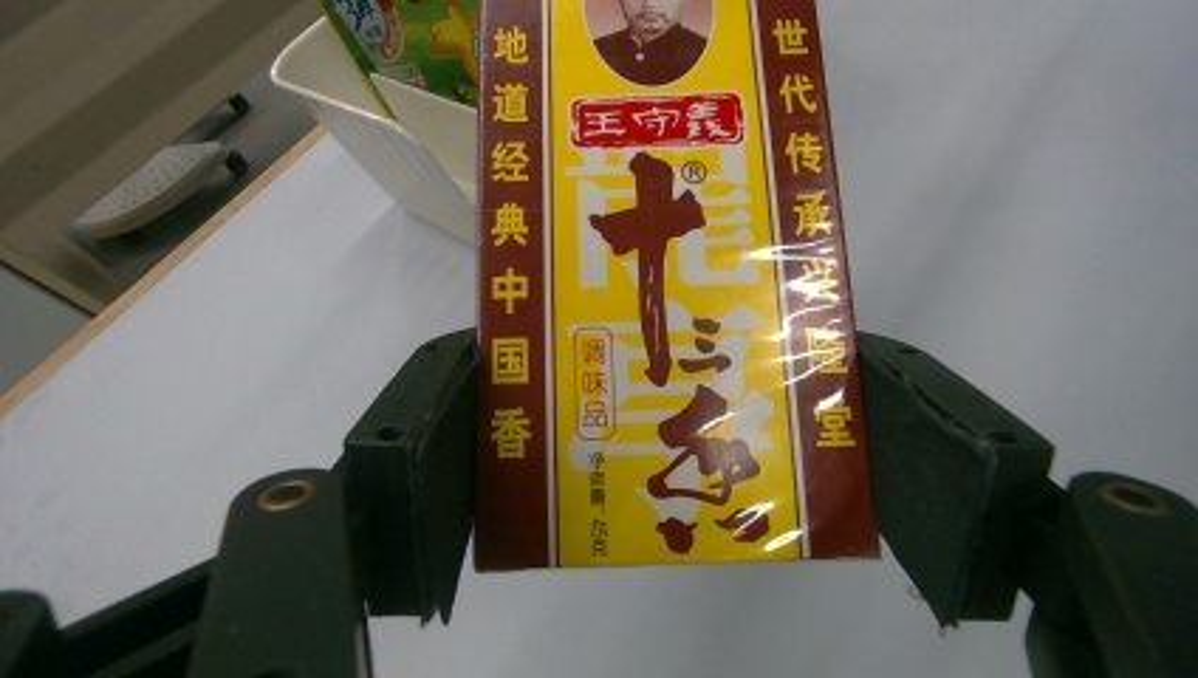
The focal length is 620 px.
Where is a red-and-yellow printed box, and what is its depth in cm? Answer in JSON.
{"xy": [671, 450], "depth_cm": 8.1}
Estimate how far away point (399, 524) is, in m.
0.064
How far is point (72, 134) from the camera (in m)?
1.080
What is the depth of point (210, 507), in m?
0.266
